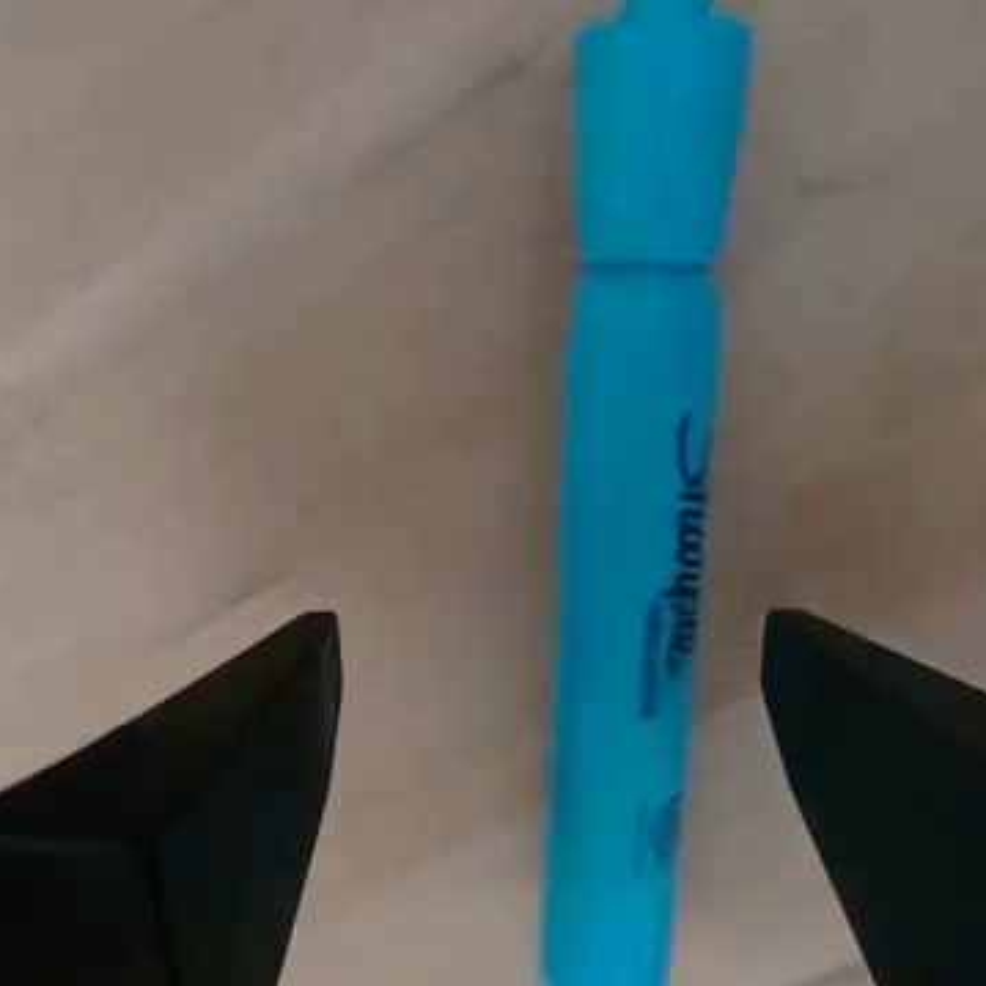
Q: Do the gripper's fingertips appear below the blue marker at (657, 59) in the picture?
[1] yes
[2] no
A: [1]
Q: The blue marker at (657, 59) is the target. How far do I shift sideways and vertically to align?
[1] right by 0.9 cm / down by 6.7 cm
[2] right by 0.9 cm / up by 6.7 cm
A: [2]
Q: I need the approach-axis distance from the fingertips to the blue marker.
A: 0.7 cm
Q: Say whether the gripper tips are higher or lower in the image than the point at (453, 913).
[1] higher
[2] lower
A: [1]
